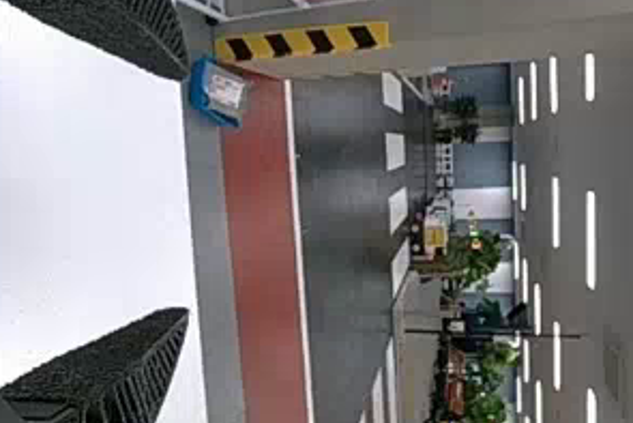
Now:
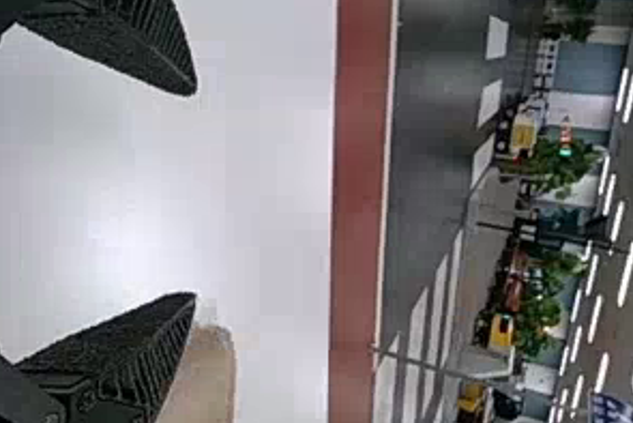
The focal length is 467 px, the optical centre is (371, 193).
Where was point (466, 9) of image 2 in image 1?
[362, 128]
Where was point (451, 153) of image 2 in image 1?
[368, 263]
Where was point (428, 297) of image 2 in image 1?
[367, 418]
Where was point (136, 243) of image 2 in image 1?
out of view
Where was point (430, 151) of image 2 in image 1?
[345, 269]
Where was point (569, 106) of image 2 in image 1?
[472, 200]
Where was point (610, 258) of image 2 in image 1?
[539, 342]
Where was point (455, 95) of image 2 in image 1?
[363, 207]
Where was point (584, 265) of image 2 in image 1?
[517, 351]
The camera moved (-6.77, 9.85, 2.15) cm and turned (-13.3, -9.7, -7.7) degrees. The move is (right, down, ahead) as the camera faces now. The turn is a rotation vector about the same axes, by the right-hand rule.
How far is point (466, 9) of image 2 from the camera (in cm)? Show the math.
In image 1: (362, 128)
Lens distortion: small
With the camera's turn undone = (362, 128) rotated by (13.3, 9.7, 7.7) degrees = (461, 15)
Disparity in y = 15 − 9 = 6 px, too small to triangulate
Depth ≈ 488.5 cm
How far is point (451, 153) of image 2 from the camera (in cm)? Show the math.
In image 1: (368, 263)
Lens distortion: small
With the camera's turn undone = (368, 263) rotated by (13.3, 9.7, 7.7) degrees = (445, 159)
Disparity in x = 445 − 451 = -6 px, too small to triangulate
Depth ≈ 522.2 cm
